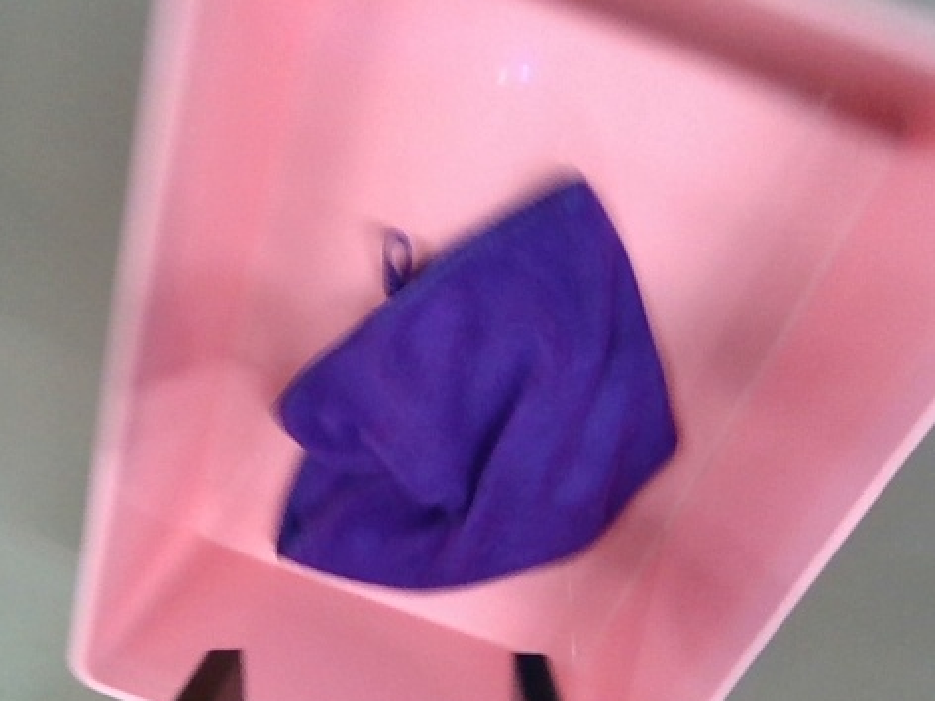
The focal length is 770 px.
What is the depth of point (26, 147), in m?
0.322
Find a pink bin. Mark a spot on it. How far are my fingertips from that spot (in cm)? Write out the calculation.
Where the fingertips would meet: pixel (382, 692), depth: about 16.4 cm
Pink bin: pixel (827, 171), depth: about 28.8 cm
Forward = object depth - fingertip depth = 28.8 - 16.4 = 12.4 cm
Right of the fingertips: about 16.0 cm
Down from the fingertips: about -15.1 cm
Distance = sqrt(forward^2 + right^2 + down^2) = sqrt(12.4^2 + 16.0^2 + (-15.1)^2) = 25.3 cm
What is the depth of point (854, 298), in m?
0.280
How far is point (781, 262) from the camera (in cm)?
30.6
